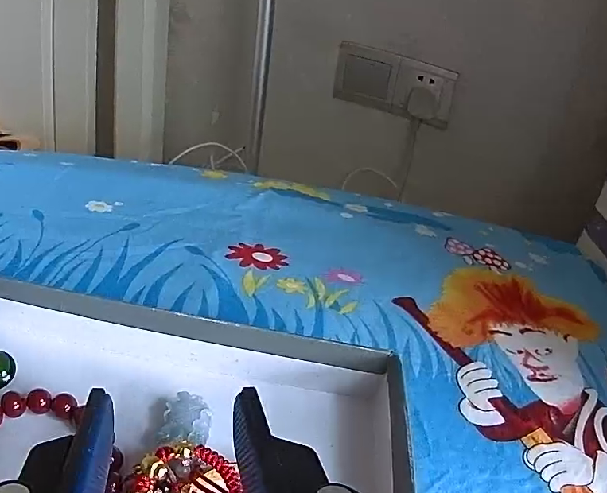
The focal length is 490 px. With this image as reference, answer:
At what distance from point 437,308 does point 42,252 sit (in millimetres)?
270

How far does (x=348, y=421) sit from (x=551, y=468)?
0.12m

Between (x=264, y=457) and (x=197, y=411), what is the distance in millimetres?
114

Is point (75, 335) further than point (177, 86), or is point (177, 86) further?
point (177, 86)

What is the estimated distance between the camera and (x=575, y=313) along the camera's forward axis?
37.0cm

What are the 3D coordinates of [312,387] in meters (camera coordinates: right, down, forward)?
(0.006, 0.067, 0.231)

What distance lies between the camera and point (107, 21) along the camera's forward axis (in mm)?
693

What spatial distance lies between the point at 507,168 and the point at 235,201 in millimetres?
508

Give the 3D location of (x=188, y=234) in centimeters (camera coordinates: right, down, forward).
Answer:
(-8.1, -0.8, 34.2)

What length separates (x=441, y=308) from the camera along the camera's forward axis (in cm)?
32.9

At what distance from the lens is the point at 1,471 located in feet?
0.50

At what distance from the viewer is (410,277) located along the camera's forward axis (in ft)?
1.17

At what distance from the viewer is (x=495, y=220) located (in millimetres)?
761

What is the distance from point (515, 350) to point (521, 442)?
0.08 m

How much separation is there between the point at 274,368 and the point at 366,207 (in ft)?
0.80

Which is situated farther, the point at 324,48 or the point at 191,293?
the point at 324,48

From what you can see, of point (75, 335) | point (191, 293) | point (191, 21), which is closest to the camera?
point (75, 335)

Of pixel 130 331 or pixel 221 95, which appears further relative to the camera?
pixel 221 95

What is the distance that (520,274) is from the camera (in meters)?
0.40

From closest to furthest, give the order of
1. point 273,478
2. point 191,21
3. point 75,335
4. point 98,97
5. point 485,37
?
point 273,478, point 75,335, point 485,37, point 191,21, point 98,97

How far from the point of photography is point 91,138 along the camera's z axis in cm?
78.4

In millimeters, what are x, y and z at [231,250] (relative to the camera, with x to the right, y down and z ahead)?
(-49, 3, 333)

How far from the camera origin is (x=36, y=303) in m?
0.21
